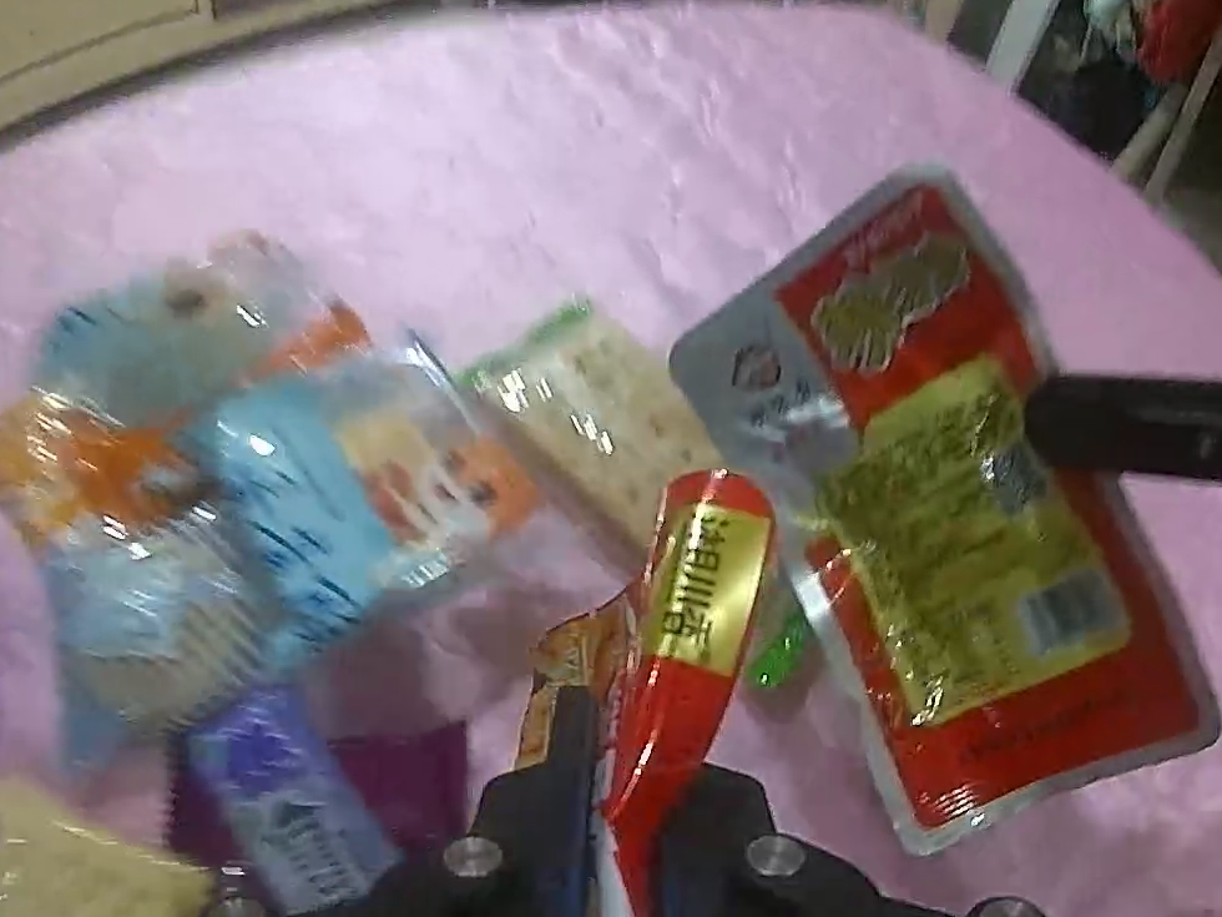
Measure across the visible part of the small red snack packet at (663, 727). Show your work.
Real size ~ 1.3 cm
Opposite edges: (615, 716), (713, 740)
Size in pixels = sqrt((713 - 615)**2 + (740 - 716)**2) = 101 px
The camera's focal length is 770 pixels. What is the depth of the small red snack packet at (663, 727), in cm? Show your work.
Distance = focal length * real size / size in pixels = 770 * 1.3 / 101 = 9.9 cm
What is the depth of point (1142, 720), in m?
0.110
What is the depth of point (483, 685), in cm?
17.6
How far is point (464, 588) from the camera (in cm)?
18.9
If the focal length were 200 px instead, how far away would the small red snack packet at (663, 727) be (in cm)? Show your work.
Distance = focal length * real size / size in pixels = 200 * 1.3 / 101 = 2.6 cm
